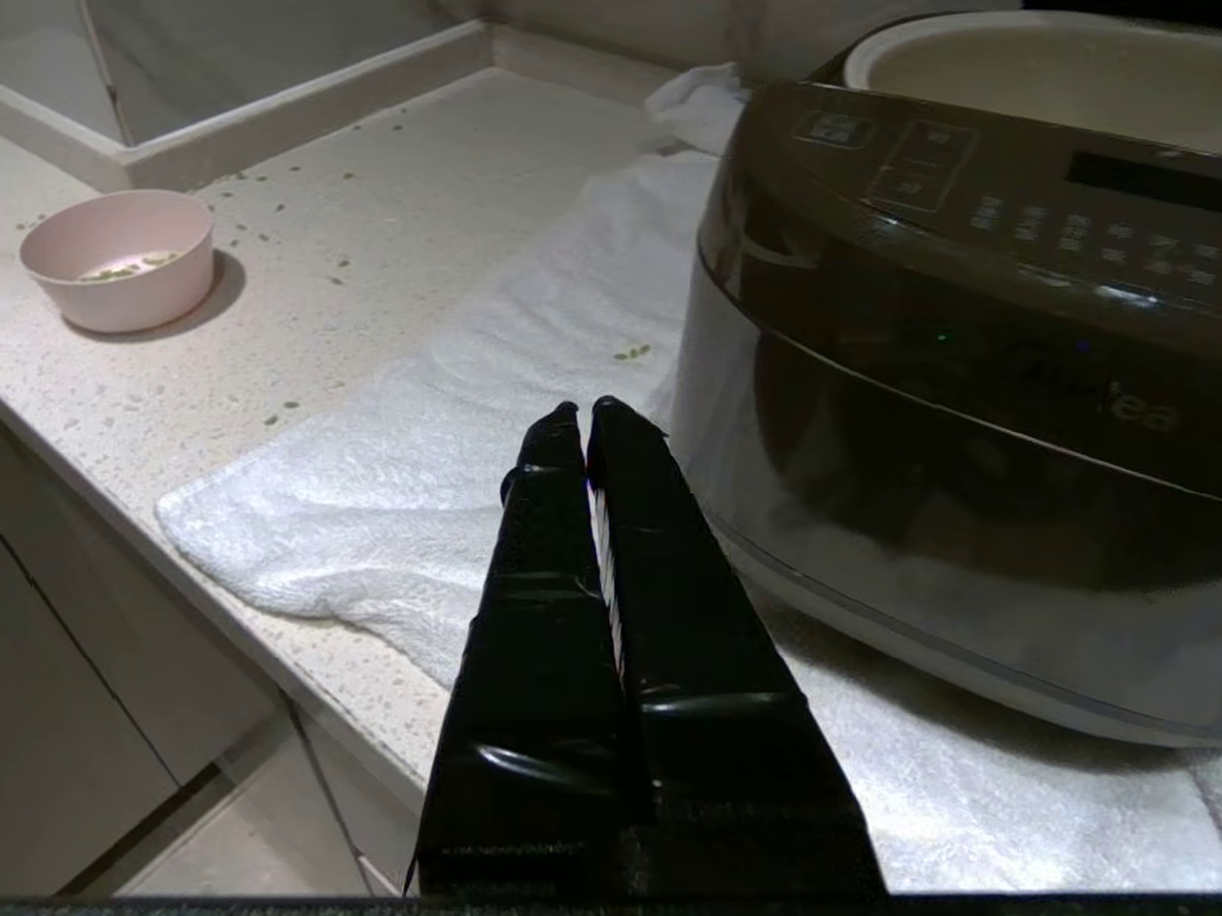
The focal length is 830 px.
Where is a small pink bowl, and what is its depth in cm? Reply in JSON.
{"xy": [116, 256], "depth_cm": 58.7}
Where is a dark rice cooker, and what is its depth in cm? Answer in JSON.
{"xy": [1013, 384], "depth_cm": 20.9}
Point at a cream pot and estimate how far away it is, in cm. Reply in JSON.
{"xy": [1091, 64], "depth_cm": 40.9}
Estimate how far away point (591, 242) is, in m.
0.590
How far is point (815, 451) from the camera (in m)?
0.259
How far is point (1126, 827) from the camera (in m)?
0.286
